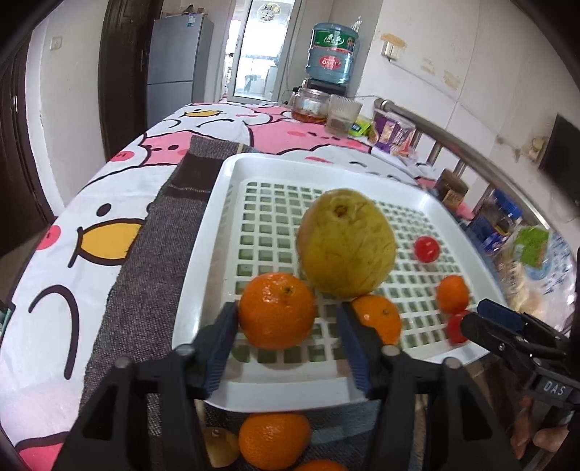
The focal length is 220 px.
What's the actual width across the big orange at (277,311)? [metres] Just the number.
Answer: 0.042
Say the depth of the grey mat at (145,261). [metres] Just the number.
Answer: 0.159
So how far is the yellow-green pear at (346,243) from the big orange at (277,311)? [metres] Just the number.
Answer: 0.051
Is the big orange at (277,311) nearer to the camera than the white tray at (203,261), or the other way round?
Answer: big orange
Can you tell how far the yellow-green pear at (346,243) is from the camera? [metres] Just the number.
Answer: 0.117
